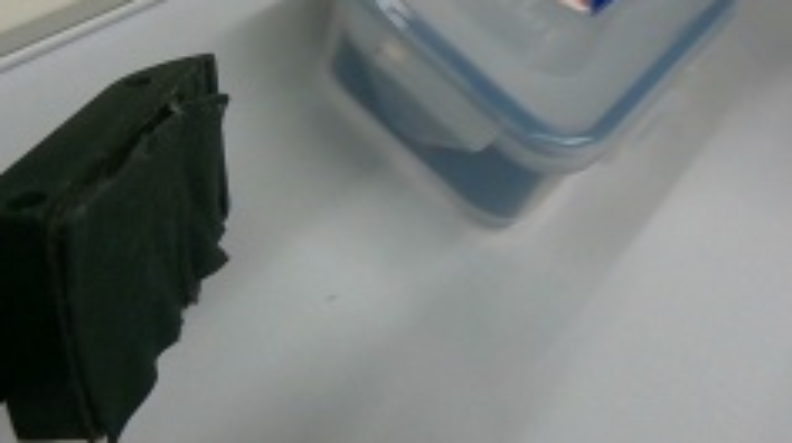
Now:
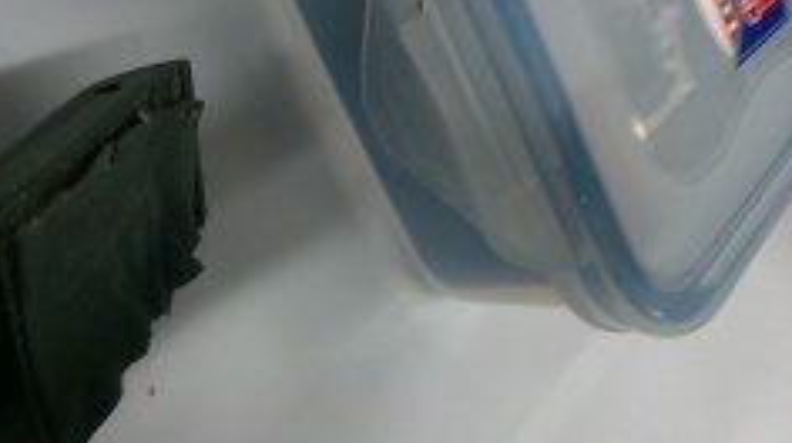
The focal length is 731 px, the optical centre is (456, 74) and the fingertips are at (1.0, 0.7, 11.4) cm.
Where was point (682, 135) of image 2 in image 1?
[557, 56]
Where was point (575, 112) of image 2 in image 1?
[475, 61]
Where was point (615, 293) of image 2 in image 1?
[536, 141]
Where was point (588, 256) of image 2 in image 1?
[507, 125]
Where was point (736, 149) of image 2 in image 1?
[609, 56]
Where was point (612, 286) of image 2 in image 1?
[530, 138]
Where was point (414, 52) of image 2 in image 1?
[386, 69]
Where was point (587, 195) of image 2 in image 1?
[495, 97]
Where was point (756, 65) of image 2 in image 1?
[612, 11]
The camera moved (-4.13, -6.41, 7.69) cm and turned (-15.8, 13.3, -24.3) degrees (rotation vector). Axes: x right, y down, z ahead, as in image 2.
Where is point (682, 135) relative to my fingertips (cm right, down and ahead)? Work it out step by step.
In image 1: (557, 56)
Lens distortion: small
Without the rotation = (557, 56) rotated by (15.8, -13.3, 24.3) degrees = (433, -137)
Disparity in y = -137 - 135 = -272 px
Pixels from centre = -137 - 74 = -211 px
Depth = (focal length * move down - pixels from centre * move ahead) / disparity = (731 * (-6.41) - (-211) * 7.69) / (-272) = (-4685.71 - (-1622.59)) / (-272) = -3063.12 / (-272) = 11.3 cm
Right of the camera = (x - centre x) * depth / focal length = (682 - 456) * 11.3 / 731 = 3.5 cm
Down from the camera = (y - centre y) * depth / focal length = (135 - 74) * 11.3 / 731 = 0.9 cm
Offset = (right, down, depth) - fingertips = (3.5, 0.9, 11.3) - (1.0, 0.7, 11.4) = (2.5, 0.2, -0.1) cm
Would closing now pinch that exact spot? maybe
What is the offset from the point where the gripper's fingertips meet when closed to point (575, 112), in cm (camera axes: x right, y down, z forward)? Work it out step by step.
In image 1: (475, 61)
Lens distortion: small
Without the rotation = (475, 61) rotated by (15.8, -13.3, 24.3) degrees = (353, -171)
Disparity in y = -171 - 112 = -283 px
Pixels from centre = -171 - 74 = -245 px
Depth = (focal length * move down - pixels from centre * move ahead) / disparity = (731 * (-6.41) - (-245) * 7.69) / (-283) = (-4685.71 - (-1884.05)) / (-283) = -2801.66 / (-283) = 9.9 cm
Right of the camera = (x - centre x) * depth / focal length = (575 - 456) * 9.9 / 731 = 1.6 cm
Down from the camera = (y - centre y) * depth / focal length = (112 - 74) * 9.9 / 731 = 0.5 cm
Offset = (right, down, depth) - fingertips = (1.6, 0.5, 9.9) - (1.0, 0.7, 11.4) = (0.6, -0.2, -1.5) cm
Would closing now pinch that exact spot? yes
